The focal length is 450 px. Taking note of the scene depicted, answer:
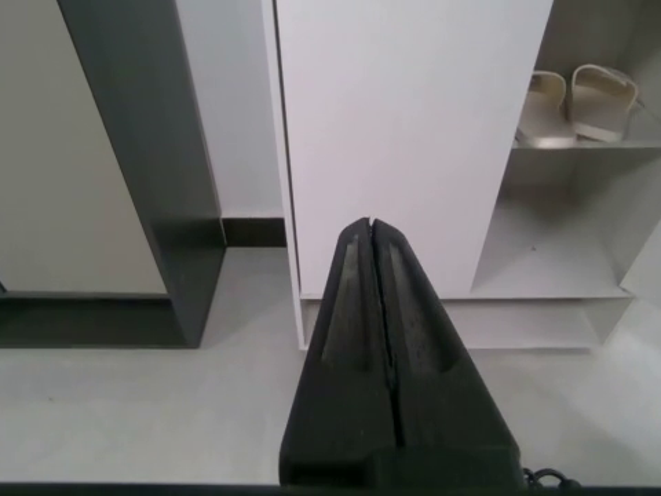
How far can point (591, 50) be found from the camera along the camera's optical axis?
0.675m

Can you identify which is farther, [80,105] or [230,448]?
[230,448]

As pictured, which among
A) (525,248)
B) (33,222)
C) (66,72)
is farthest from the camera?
(525,248)

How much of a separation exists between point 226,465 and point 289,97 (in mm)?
485

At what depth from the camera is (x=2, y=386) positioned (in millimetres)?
709

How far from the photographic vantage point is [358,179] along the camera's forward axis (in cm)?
51.3

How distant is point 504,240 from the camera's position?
71.7cm

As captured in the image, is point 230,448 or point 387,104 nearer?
point 387,104

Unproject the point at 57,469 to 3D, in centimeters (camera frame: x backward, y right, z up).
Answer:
(-62.1, -37.2, -30.1)

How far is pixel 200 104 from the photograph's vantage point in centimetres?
74.0

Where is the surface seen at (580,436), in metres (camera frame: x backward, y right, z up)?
(-0.649, 0.357, -0.269)

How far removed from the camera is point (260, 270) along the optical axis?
0.871m

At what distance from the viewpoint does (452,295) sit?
2.109 ft

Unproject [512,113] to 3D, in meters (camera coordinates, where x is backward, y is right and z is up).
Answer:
(-0.460, 0.182, 0.134)

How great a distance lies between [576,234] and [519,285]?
0.153 meters

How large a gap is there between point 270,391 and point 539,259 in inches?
17.80

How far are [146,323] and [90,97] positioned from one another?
40.8 cm

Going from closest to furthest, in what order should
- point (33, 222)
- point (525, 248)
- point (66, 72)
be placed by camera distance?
point (66, 72) < point (33, 222) < point (525, 248)

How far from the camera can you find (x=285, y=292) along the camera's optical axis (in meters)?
0.835

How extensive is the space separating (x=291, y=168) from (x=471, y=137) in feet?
0.635

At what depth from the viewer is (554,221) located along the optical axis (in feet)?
2.442

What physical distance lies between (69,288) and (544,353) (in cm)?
73.2

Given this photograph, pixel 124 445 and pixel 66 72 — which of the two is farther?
pixel 124 445
